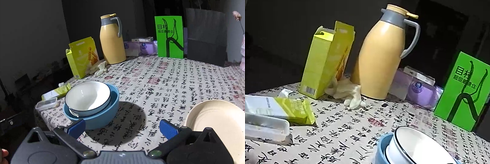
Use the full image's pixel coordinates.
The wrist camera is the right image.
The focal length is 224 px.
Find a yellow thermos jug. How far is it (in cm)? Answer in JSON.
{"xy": [382, 54], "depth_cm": 71.3}
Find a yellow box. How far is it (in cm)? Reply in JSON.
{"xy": [325, 60], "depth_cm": 53.2}
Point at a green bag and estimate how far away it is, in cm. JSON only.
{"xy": [465, 90], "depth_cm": 84.0}
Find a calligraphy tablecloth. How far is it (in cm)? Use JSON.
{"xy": [328, 151], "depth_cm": 38.2}
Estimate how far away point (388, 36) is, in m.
0.701
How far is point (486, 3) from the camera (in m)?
3.543
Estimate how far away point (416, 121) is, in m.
0.713
